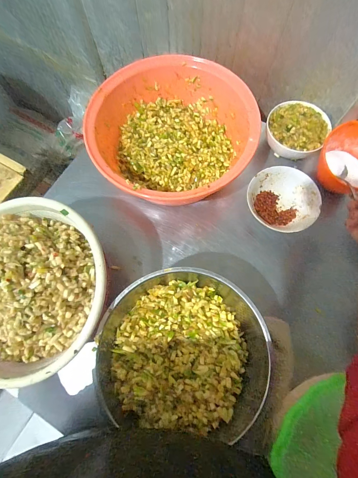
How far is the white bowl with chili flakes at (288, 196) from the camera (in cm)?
52.3
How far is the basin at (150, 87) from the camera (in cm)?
53.6
